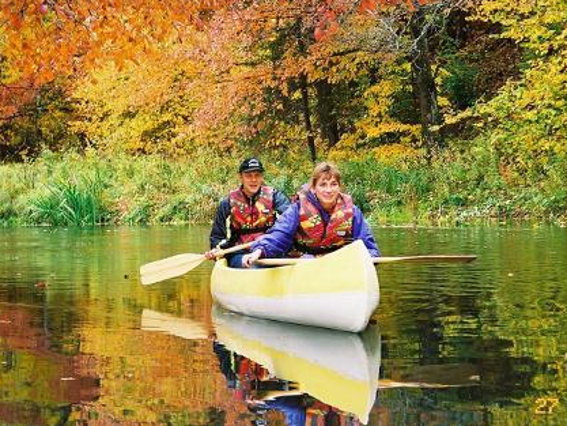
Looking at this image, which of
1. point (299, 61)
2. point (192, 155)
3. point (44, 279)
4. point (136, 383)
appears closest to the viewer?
point (136, 383)

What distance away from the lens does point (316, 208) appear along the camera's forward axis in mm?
9122

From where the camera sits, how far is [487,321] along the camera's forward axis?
27.2 feet

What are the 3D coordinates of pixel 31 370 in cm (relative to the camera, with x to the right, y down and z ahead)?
(-142, 89, 667)

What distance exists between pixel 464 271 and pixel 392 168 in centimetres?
1216

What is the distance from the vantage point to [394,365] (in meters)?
6.57

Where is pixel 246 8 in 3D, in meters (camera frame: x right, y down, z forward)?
(-0.76, -4.19, 24.06)

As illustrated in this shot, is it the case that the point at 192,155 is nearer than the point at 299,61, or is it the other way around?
the point at 299,61

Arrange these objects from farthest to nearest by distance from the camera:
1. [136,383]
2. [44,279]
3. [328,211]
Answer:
[44,279] > [328,211] > [136,383]

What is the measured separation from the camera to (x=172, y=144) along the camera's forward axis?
30.6 m

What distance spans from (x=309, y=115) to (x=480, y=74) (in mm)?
4711

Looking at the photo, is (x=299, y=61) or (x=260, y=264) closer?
(x=260, y=264)

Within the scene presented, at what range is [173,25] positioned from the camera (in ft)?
35.7

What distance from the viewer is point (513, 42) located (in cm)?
2936

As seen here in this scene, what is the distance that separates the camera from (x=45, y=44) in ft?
34.9

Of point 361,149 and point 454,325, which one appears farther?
point 361,149

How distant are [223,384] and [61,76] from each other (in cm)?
3075

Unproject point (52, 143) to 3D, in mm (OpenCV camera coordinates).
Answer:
(-8437, -2534, 42982)

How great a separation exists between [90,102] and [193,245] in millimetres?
18623

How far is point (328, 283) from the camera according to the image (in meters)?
8.13

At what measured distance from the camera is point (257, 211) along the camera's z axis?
1085cm

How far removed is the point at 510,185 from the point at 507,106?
237 centimetres

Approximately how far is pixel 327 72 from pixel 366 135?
240 cm
